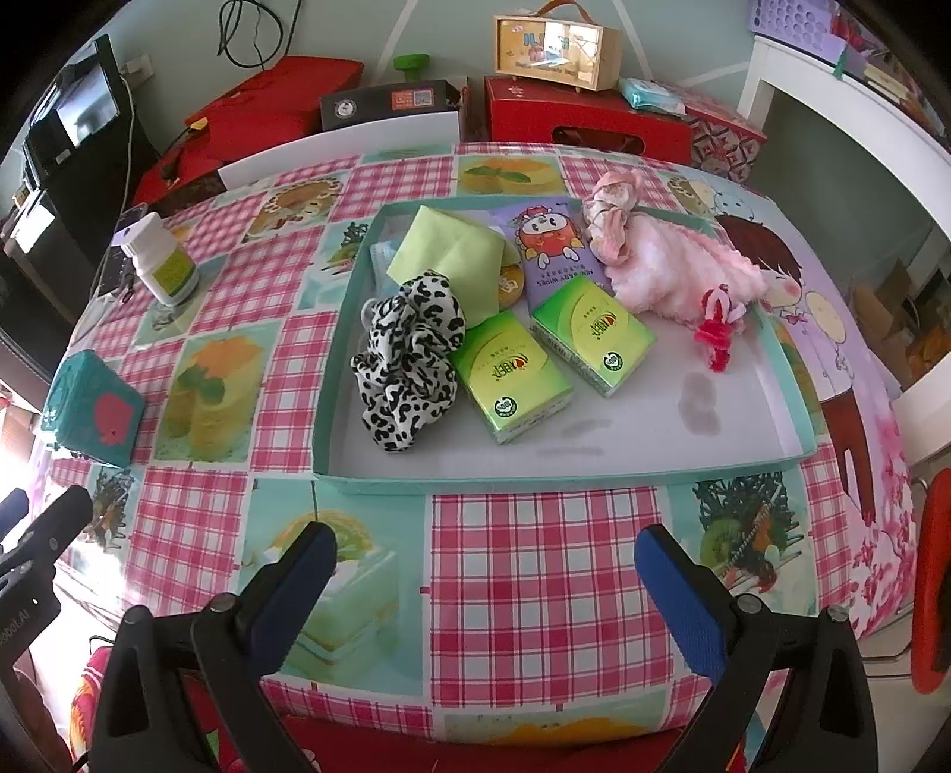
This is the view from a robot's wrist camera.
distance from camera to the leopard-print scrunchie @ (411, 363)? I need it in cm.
18.0cm.
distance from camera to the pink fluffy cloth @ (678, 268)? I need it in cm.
20.6cm.
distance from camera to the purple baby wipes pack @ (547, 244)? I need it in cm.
23.2cm.
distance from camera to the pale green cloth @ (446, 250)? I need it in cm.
20.3cm.
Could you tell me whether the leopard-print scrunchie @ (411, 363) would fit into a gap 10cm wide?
Yep.
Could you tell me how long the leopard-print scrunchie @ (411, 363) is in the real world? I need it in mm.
94mm.
